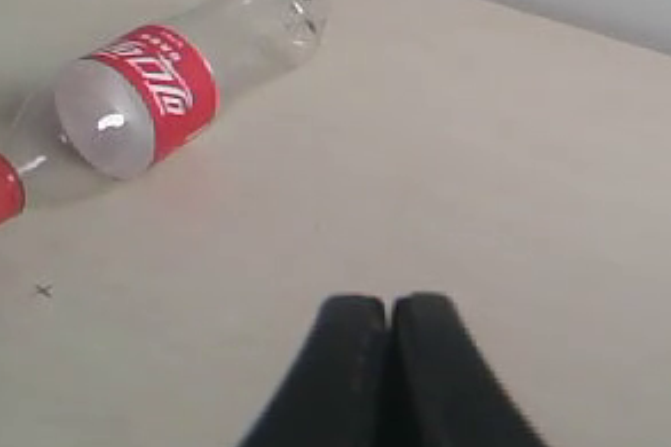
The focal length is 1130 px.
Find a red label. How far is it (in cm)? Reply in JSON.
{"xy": [168, 72], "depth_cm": 53.5}
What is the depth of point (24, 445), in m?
0.41
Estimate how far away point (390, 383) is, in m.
0.10
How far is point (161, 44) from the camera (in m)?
0.55
